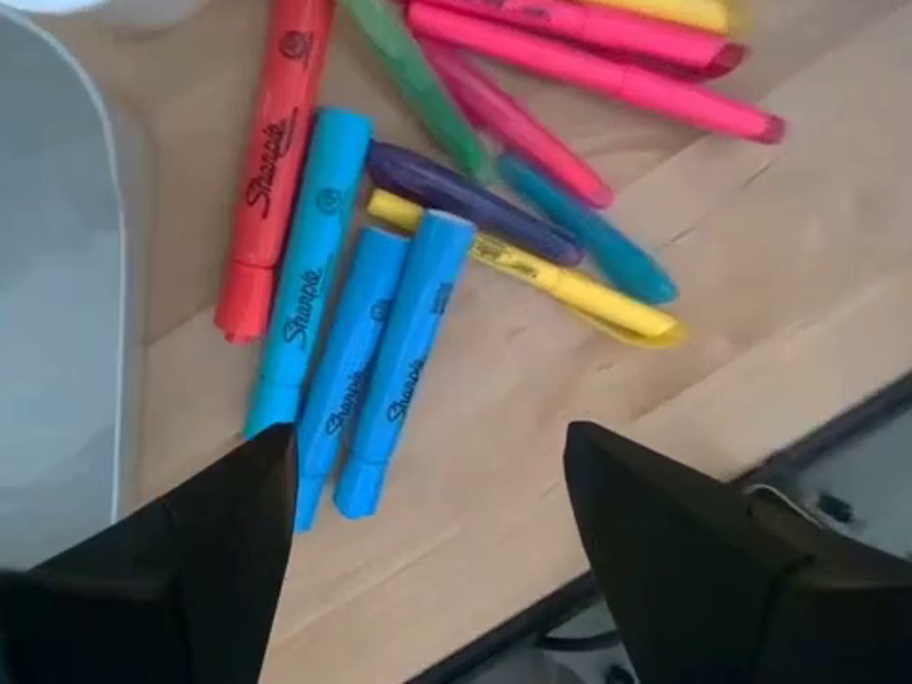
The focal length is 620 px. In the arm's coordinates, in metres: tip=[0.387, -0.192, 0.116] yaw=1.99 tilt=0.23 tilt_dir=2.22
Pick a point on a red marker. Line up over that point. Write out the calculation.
Red marker: at (297, 38)
Where the gripper would land: (341, 314)
Gap right in the image ≈ -0.011 m
Gap up in the image ≈ 0.085 m
Image right, in the arm's axes = (cos(yaw), sin(yaw)) = (cos(1.99), sin(1.99)) = (-0.407, 0.913)
Image up, in the arm's axes = (-sin(yaw), cos(yaw)) = (-0.913, -0.407)
Move = gap right × image right + gap up × image up = -0.011 × (-0.407, 0.913) + 0.085 × (-0.913, -0.407) = (-0.073, -0.045) m
New position = tip + move = (0.387, -0.192) + (-0.073, -0.045) = (0.314, -0.237) m
Length of the move = √((-0.073)² + (-0.045)²) = 0.086 m
Lined up before moving (within 0.02 m)? 0.086 ≥ 0.02, so no
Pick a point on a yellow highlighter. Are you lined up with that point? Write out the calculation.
Yellow highlighter: at (618, 314)
Where the gripper would land: (341, 314)
Gap right in the image ≈ 0.106 m
Gap up in the image ≈ -0.007 m
Image right, in the arm's axes = (cos(yaw), sin(yaw)) = (cos(1.99), sin(1.99)) = (-0.407, 0.913)
Image up, in the arm's axes = (-sin(yaw), cos(yaw)) = (-0.913, -0.407)
Move = gap right × image right + gap up × image up = 0.106 × (-0.407, 0.913) + (-0.007) × (-0.913, -0.407) = (-0.037, 0.100) m
New position = tip + move = (0.387, -0.192) + (-0.037, 0.100) = (0.350, -0.092) m
Length of the move = √((-0.037)² + 0.100²) = 0.107 m
Lined up (within 0.02 m)? 0.107 ≥ 0.02, so no
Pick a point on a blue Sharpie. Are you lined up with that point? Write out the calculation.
Blue Sharpie: at (335, 390)
Where the gripper would land: (341, 314)
Gap right in the image ≈ -0.003 m
Gap up in the image ≈ -0.027 m
Image right, in the arm's axes = (cos(yaw), sin(yaw)) = (cos(1.99), sin(1.99)) = (-0.407, 0.913)
Image up, in the arm's axes = (-sin(yaw), cos(yaw)) = (-0.913, -0.407)
Move = gap right × image right + gap up × image up = -0.003 × (-0.407, 0.913) + (-0.027) × (-0.913, -0.407) = (0.026, 0.008) m
New position = tip + move = (0.387, -0.192) + (0.026, 0.008) = (0.413, -0.184) m
Length of the move = √(0.026² + 0.008²) = 0.027 m
Lined up (within 0.02 m)? 0.027 ≥ 0.02, so no
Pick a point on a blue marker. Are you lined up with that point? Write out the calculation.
Blue marker: at (341, 130)
Where the gripper would land: (341, 314)
Gap right in the image ≈ 0.001 m
Gap up in the image ≈ 0.060 m
Image right, in the arm's axes = (cos(yaw), sin(yaw)) = (cos(1.99), sin(1.99)) = (-0.407, 0.913)
Image up, in the arm's axes = (-sin(yaw), cos(yaw)) = (-0.913, -0.407)
Move = gap right × image right + gap up × image up = 0.001 × (-0.407, 0.913) + 0.060 × (-0.913, -0.407) = (-0.055, -0.024) m
New position = tip + move = (0.387, -0.192) + (-0.055, -0.024) = (0.332, -0.216) m
Length of the move = √((-0.055)² + (-0.024)²) = 0.060 m
Lined up (within 0.02 m)? 0.060 ≥ 0.02, so no
